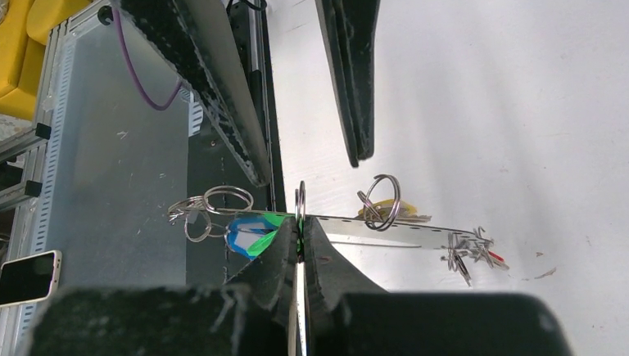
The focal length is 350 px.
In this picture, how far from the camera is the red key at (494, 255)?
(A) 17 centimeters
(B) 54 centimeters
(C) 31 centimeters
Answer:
(C)
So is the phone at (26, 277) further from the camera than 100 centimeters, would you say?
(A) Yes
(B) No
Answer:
(B)
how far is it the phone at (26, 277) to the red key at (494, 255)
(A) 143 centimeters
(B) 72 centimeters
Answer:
(B)
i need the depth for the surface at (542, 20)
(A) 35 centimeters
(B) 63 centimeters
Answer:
(A)
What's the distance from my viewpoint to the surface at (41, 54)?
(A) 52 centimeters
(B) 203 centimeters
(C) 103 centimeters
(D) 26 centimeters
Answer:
(B)
